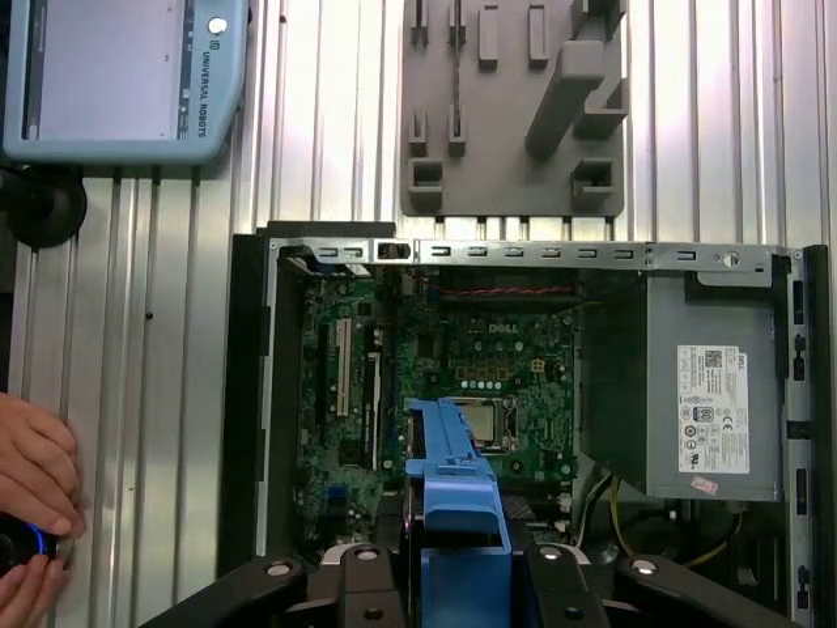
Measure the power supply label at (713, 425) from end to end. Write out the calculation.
True span ≈ 7.8 cm
Opposite edges: (713, 346), (713, 472)
Span in the image = 472 − 346 = 126 px
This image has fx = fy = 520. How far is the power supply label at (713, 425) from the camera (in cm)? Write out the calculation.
Depth = focal length × true span / span in the image = 520 × 7.8 / 126 = 32.2 cm
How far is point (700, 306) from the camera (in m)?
0.320
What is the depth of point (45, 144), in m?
0.480
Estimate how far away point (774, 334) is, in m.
0.316
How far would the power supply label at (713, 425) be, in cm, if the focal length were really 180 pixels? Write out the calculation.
Depth = focal length × true span / span in the image = 180 × 7.8 / 126 = 11.1 cm
